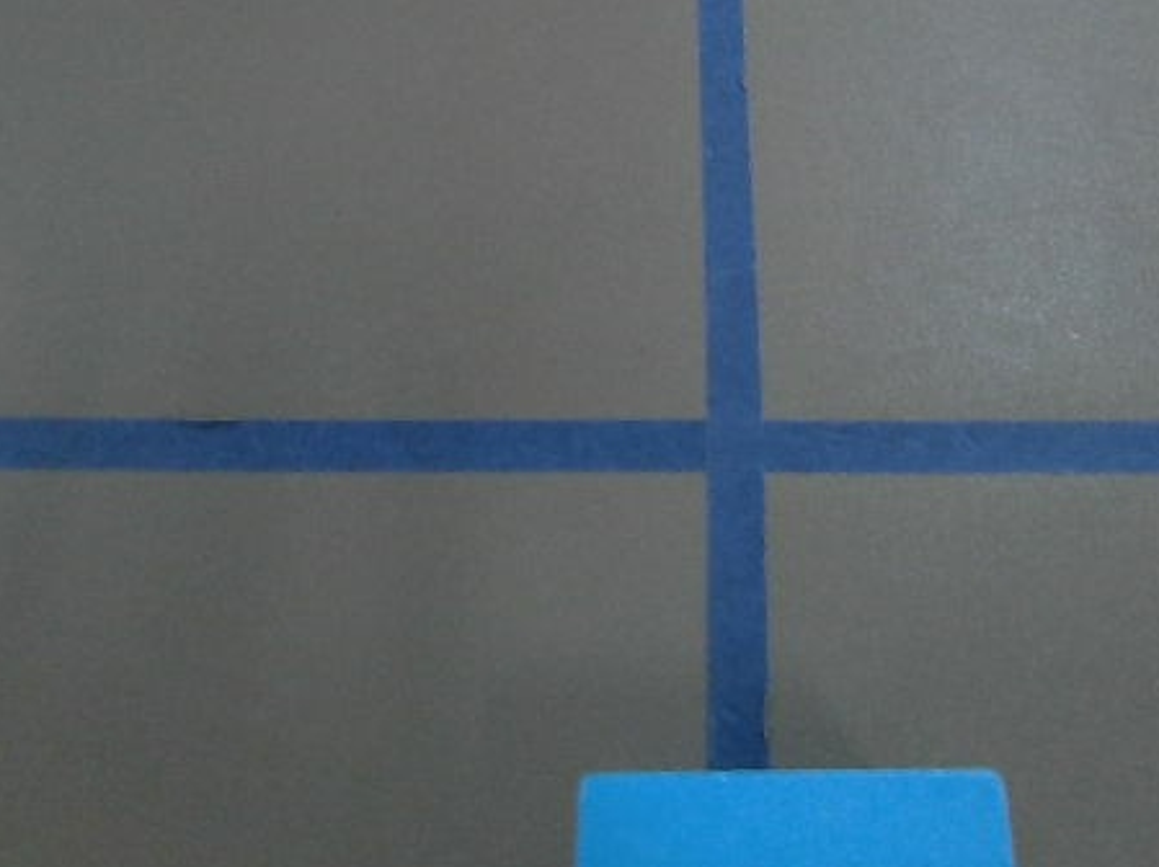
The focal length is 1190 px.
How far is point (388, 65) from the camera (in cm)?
25.9
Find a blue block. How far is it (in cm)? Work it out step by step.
Location: (677, 847)
Edges: (579, 848), (1010, 848)
Span in the image = 1010 - 579 = 431 px
Real span ≈ 5.1 cm
Distance = focal length × real span / span in the image = 1190 × 5.1 / 431 = 14.1 cm
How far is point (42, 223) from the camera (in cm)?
23.9
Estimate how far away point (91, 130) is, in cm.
25.1
